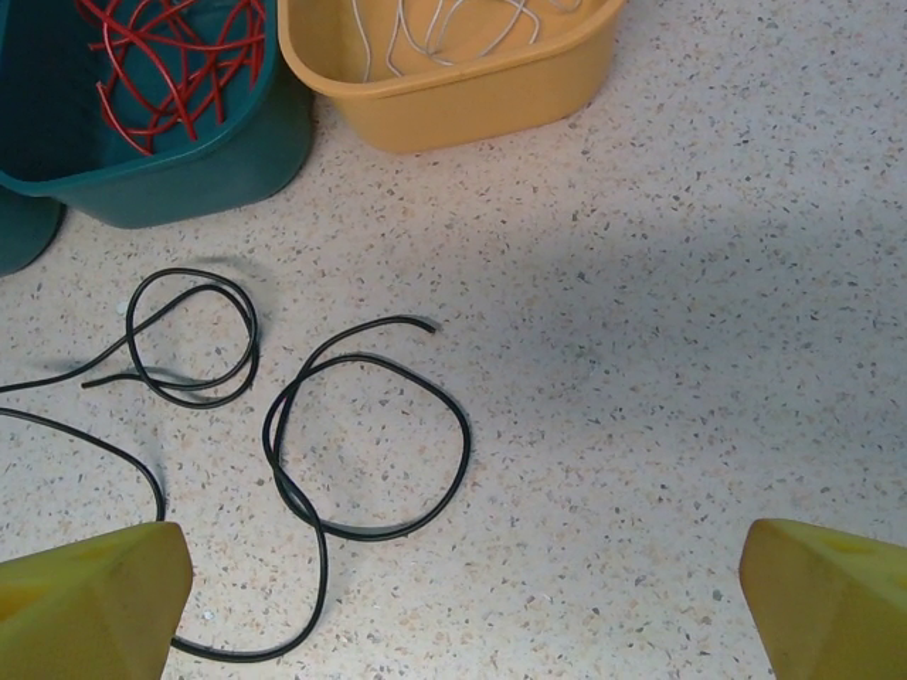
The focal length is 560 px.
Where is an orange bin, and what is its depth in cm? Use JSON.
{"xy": [525, 85], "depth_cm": 24.4}
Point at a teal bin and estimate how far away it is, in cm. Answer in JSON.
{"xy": [61, 155], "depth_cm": 31.5}
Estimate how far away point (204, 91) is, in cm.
34.1
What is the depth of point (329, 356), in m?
0.276
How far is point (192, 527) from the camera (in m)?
0.265
